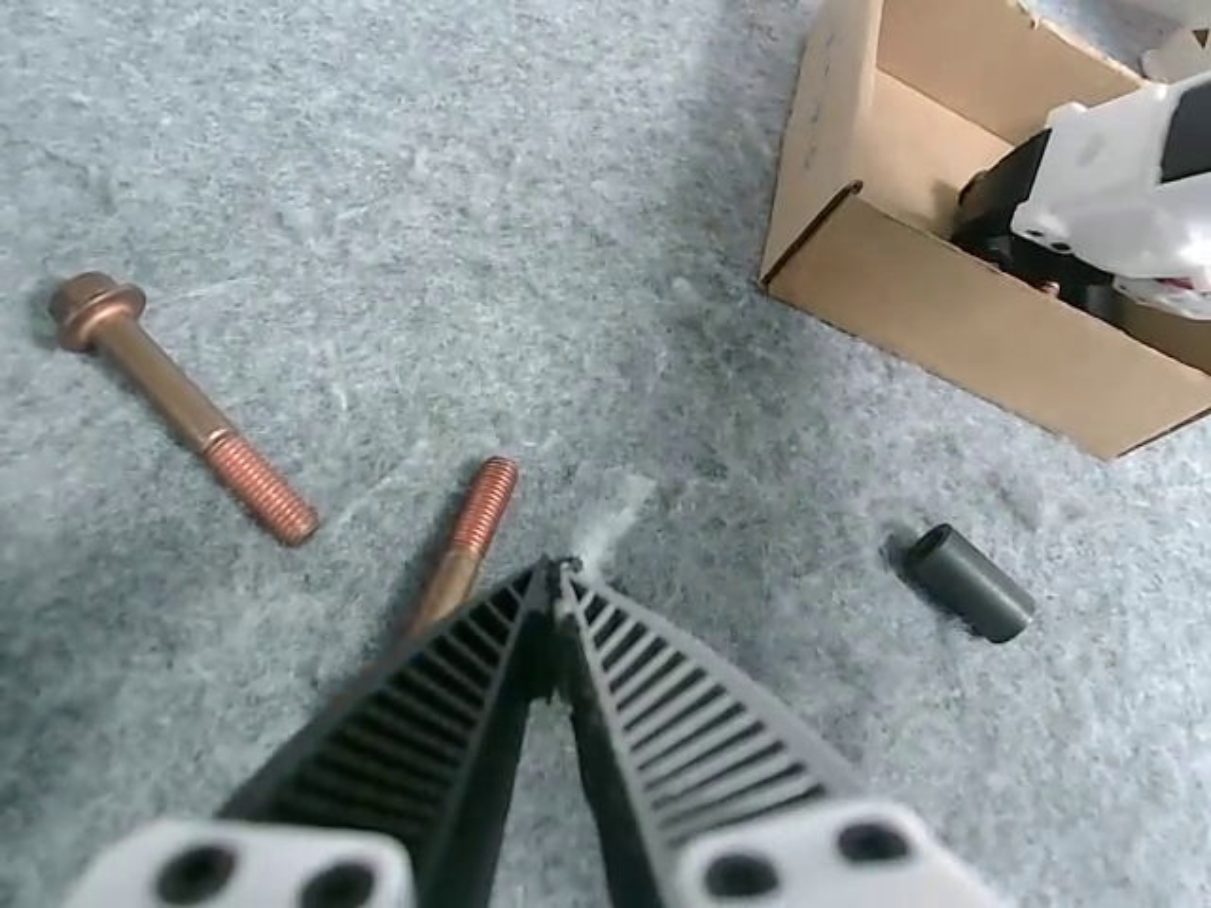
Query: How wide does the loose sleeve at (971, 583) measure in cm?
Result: 1.9 cm
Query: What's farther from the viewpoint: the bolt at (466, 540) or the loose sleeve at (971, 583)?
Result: The loose sleeve
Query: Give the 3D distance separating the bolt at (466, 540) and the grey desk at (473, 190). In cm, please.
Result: 11.5 cm
